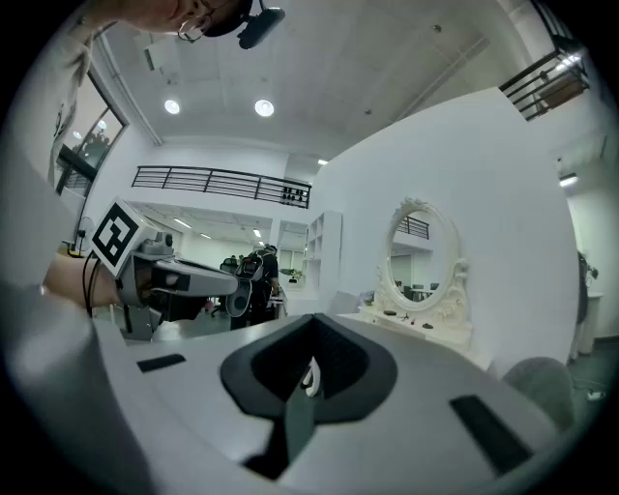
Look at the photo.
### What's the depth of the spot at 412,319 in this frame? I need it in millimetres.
Depth: 672 mm.

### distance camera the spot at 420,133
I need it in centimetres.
Around 72.1 cm.

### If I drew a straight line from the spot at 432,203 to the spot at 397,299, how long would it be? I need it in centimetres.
Approximately 62.7 cm.

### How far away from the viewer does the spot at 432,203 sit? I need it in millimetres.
675 mm, roughly.

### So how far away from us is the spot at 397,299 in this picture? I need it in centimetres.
Approximately 82.8 cm.

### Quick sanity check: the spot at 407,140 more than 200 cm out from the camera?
No.

